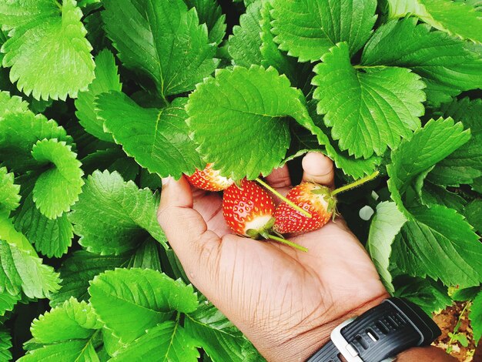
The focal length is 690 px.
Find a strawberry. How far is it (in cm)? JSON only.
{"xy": [311, 205], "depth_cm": 44.3}
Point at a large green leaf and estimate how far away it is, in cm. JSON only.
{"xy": [245, 119], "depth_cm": 40.4}
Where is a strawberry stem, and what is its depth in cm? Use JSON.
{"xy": [283, 198], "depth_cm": 44.1}
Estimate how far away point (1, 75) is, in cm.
46.3
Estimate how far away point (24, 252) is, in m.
0.463
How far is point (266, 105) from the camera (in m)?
0.403
